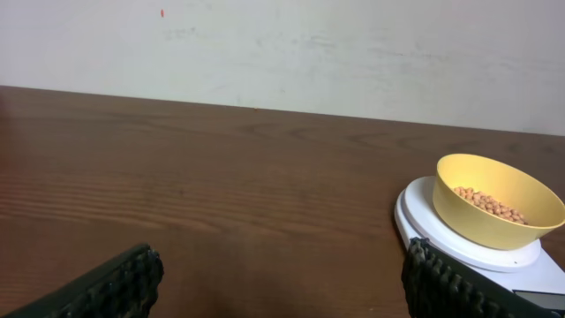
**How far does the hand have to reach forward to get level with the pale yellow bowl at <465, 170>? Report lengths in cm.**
around 23.4 centimetres

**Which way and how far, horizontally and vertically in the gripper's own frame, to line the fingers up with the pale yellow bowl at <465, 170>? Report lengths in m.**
0.219 metres right / 0.093 metres down

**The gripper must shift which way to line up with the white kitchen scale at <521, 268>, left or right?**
right

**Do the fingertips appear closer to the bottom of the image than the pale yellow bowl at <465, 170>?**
yes

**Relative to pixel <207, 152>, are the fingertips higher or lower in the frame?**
lower

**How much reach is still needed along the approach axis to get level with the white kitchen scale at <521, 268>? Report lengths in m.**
around 0.130 metres

